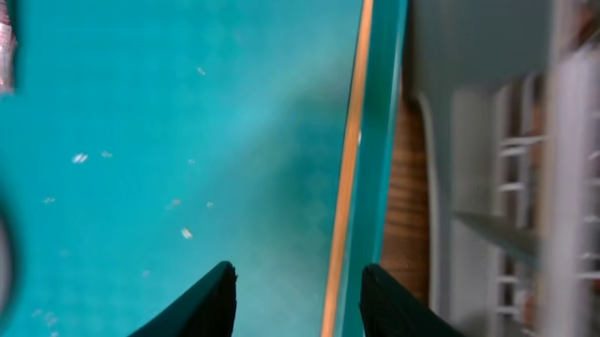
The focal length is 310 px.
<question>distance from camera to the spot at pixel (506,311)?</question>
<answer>around 11.5 cm</answer>
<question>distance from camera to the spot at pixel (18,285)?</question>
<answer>around 19.9 cm</answer>
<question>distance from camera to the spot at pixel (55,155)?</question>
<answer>around 18.3 cm</answer>
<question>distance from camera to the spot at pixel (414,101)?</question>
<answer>around 16.5 cm</answer>
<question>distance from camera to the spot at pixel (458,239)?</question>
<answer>around 12.6 cm</answer>
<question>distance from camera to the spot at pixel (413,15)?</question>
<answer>around 15.0 cm</answer>
